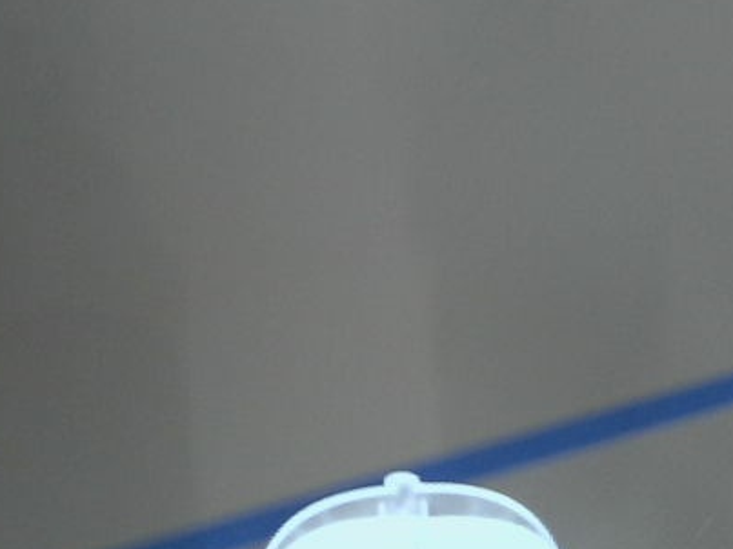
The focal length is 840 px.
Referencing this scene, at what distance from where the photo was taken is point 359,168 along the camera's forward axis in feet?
0.808

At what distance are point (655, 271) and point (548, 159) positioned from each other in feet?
0.181

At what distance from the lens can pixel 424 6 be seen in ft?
0.803

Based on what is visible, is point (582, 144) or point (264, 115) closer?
point (264, 115)

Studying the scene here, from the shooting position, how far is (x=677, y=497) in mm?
294

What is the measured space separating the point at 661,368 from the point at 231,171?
157 mm

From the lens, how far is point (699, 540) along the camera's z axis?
300 mm

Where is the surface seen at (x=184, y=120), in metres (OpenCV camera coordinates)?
(-0.050, -0.042, 0.230)

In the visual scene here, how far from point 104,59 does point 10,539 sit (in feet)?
0.437

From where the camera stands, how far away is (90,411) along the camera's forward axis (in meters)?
0.234

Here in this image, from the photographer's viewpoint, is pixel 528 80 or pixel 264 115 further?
pixel 528 80

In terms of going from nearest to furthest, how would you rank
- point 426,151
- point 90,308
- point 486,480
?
1. point 90,308
2. point 426,151
3. point 486,480

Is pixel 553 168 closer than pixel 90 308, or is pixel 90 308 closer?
pixel 90 308

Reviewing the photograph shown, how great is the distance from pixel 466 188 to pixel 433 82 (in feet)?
0.110

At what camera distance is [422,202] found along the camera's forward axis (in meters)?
0.253

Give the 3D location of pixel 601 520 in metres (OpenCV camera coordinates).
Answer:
(0.078, 0.082, 0.287)

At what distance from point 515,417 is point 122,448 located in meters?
0.120

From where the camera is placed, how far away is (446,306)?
26.0cm

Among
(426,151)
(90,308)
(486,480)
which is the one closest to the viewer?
(90,308)

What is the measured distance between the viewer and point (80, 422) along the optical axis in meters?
0.234

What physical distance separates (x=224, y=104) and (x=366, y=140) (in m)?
0.042

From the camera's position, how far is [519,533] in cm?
15.5

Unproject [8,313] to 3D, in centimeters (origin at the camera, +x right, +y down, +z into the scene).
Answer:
(-9.5, 1.0, 22.5)
